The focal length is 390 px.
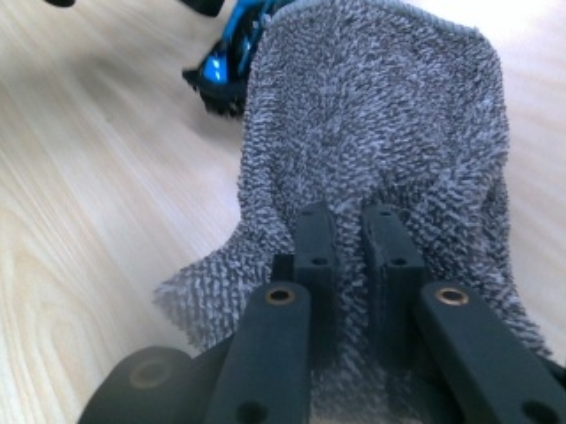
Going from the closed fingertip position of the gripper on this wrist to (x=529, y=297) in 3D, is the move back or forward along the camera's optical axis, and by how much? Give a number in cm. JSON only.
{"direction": "forward", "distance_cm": 4.0}

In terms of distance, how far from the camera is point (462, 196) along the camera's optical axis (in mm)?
102

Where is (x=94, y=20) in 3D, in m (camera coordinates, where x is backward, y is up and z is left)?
(-0.337, 0.163, 0.159)

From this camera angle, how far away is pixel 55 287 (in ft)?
0.641

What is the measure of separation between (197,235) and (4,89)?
0.717 feet

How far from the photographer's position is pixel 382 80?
0.487 feet

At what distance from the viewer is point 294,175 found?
136 mm

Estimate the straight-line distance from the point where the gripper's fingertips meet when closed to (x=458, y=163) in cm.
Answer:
4.3

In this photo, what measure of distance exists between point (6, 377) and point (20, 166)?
0.131 metres

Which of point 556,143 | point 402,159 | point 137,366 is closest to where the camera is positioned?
point 137,366

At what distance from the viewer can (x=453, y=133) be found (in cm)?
12.5

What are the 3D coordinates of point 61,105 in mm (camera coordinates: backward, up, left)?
(-277, 74, 153)

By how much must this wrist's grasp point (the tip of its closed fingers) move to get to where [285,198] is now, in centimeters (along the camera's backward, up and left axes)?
(-2.0, 1.1, 1.6)

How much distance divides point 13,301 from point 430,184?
200 mm

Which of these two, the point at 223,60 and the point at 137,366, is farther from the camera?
the point at 223,60

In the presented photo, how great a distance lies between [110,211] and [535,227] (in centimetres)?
21.4

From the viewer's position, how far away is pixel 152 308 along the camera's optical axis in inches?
7.07

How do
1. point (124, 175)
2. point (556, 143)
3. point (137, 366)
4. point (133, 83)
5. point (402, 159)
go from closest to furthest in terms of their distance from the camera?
point (137, 366) → point (402, 159) → point (556, 143) → point (124, 175) → point (133, 83)

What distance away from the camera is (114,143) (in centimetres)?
24.5

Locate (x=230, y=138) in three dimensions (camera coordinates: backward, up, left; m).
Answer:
(-0.231, 0.044, 0.030)

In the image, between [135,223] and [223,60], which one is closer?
[135,223]

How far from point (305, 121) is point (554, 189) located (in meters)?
0.127

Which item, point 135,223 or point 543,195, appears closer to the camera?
point 543,195

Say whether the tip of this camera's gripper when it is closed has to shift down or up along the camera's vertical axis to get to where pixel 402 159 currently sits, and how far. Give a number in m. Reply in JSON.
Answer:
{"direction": "up", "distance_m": 0.023}

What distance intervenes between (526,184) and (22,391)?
0.808 ft

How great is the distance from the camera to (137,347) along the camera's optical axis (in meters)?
0.171

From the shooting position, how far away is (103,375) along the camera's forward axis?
0.549ft
